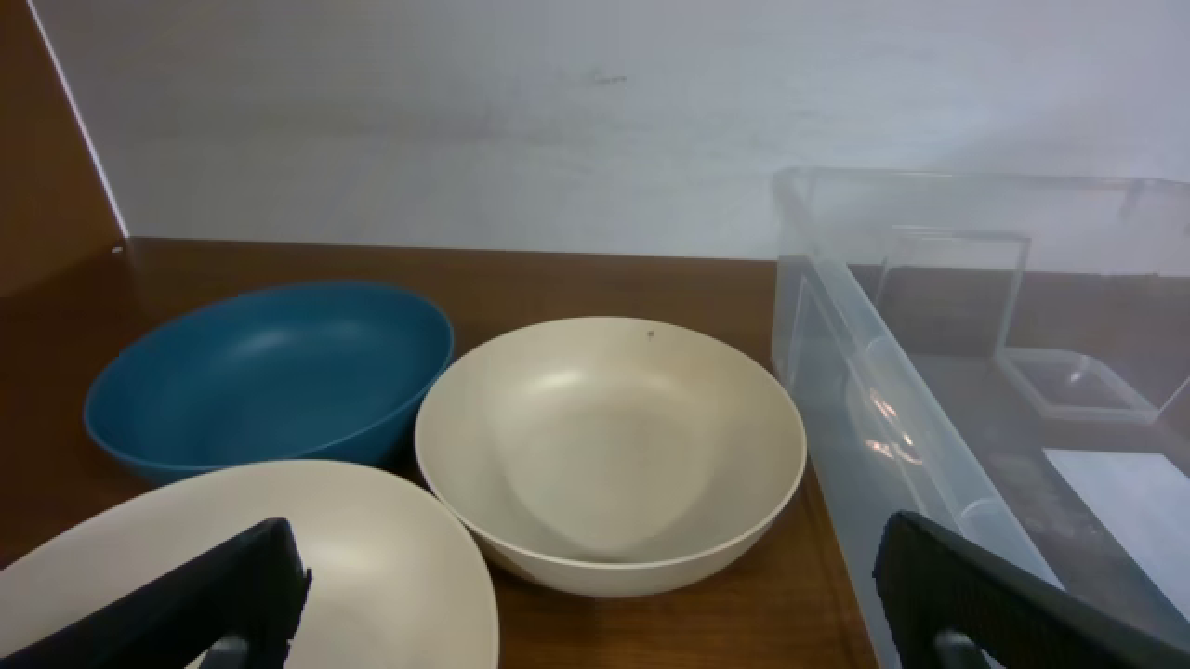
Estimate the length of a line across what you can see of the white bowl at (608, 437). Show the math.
Real size: about 18.3 cm
Opposite edges: (419, 457), (804, 457)
Apparent size = 804 - 419 = 385 px
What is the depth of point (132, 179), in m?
0.622
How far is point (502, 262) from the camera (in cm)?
60.4
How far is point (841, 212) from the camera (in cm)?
35.7
